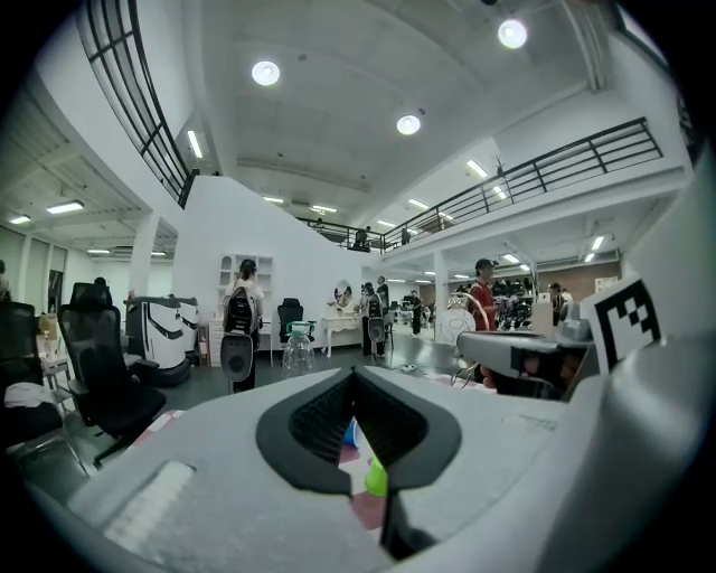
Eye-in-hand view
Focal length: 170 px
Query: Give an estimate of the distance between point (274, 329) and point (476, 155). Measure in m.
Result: Around 7.166 meters, point to point.
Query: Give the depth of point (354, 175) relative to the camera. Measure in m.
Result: 5.878 meters, roughly.
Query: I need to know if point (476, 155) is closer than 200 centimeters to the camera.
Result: No
